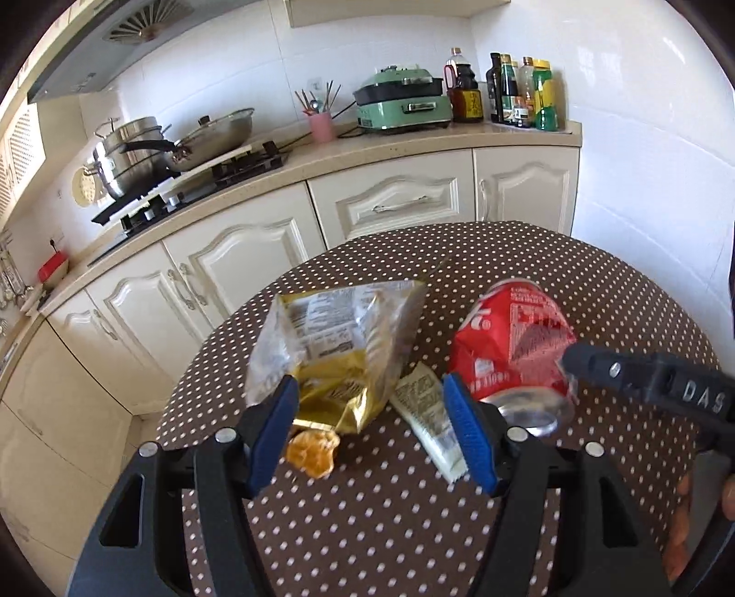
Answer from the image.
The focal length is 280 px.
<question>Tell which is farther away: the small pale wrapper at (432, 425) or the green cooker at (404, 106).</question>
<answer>Probably the green cooker.</answer>
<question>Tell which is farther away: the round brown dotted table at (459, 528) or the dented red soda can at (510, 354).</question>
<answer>Probably the dented red soda can.</answer>
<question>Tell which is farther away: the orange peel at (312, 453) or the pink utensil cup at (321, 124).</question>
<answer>Probably the pink utensil cup.</answer>
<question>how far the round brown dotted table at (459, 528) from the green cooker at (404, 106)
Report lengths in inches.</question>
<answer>Around 31.1in, point to point.</answer>
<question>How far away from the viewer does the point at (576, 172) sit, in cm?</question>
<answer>Maybe 63.5cm.</answer>
